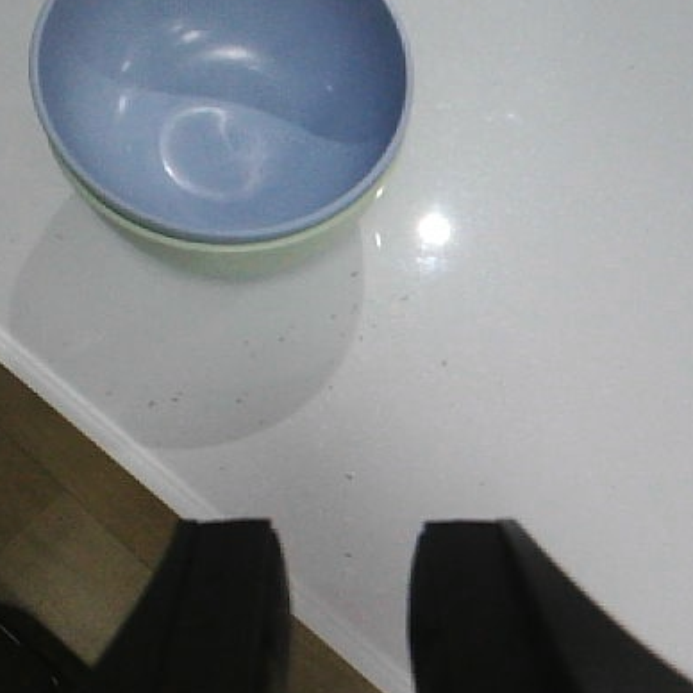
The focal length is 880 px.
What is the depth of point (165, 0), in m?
0.350
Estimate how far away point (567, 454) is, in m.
0.340
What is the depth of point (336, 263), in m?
0.368
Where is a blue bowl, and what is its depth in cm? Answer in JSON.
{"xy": [220, 84], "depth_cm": 37.3}
